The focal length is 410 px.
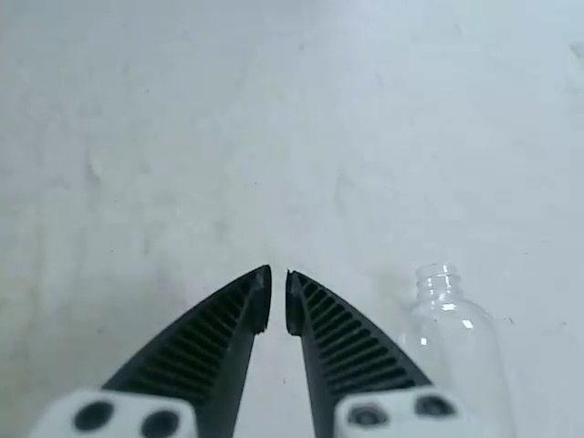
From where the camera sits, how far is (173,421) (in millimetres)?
71

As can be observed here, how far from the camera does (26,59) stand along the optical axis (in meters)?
0.23

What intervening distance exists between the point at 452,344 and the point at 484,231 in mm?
75

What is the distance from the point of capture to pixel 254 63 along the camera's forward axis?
0.26 metres

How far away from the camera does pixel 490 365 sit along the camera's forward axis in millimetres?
204

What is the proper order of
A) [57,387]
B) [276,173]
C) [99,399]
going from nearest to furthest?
1. [99,399]
2. [57,387]
3. [276,173]

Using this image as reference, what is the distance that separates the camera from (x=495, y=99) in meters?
0.30

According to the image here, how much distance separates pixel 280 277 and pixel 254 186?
0.164ft

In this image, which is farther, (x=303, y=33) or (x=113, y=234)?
(x=303, y=33)

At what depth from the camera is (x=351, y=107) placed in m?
0.26

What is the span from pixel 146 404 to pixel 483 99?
0.30 m

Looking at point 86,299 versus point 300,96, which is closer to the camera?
point 86,299

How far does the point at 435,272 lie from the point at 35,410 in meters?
0.19

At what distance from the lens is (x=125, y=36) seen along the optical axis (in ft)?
0.81

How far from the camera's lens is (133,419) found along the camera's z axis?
0.228 feet

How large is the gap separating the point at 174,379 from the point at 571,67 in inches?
15.80

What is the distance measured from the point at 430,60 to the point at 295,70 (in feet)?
0.37

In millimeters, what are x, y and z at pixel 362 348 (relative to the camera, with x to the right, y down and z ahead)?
(15, 30, 96)

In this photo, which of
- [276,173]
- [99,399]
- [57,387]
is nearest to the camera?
[99,399]

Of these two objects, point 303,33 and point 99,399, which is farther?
point 303,33

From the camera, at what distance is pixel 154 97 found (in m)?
0.23

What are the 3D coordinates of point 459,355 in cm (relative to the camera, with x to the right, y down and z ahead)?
(7.8, 6.7, 20.3)

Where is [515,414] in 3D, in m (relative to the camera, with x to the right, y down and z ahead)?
(0.102, 0.093, 0.196)
